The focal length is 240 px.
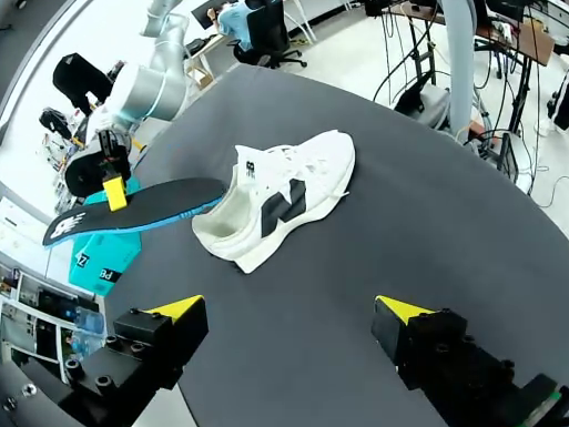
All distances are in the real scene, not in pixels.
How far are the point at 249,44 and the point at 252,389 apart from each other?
2.600 meters

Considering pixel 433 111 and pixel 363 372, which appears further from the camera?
pixel 433 111

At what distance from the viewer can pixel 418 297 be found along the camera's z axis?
0.806 feet

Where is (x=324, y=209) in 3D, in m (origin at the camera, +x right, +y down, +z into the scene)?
(0.061, -0.007, 0.354)

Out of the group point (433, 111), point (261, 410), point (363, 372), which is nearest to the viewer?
point (363, 372)

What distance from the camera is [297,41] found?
274.0 cm

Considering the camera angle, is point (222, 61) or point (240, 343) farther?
point (222, 61)

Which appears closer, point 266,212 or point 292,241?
point 266,212

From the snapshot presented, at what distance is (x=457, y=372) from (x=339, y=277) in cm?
27.6

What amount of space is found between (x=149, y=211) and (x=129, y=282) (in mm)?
502

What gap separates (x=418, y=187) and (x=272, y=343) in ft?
1.039

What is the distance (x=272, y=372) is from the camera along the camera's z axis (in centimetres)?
28.3

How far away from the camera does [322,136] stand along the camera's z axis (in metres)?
0.368

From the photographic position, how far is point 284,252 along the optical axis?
1.213 feet

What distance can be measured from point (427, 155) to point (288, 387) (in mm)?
413

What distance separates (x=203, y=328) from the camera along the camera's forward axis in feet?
0.321

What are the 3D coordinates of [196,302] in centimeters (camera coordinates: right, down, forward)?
(-4.0, 4.0, 9.5)

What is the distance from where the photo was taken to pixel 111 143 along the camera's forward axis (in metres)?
0.253

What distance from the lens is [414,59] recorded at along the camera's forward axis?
2.940 feet

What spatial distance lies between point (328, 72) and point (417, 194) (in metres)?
2.134

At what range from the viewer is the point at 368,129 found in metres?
0.404

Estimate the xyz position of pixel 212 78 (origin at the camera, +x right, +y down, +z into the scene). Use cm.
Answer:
(-85.8, -158.8, 233.5)

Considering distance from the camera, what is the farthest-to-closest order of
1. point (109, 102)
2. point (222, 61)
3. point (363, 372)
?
point (222, 61)
point (109, 102)
point (363, 372)
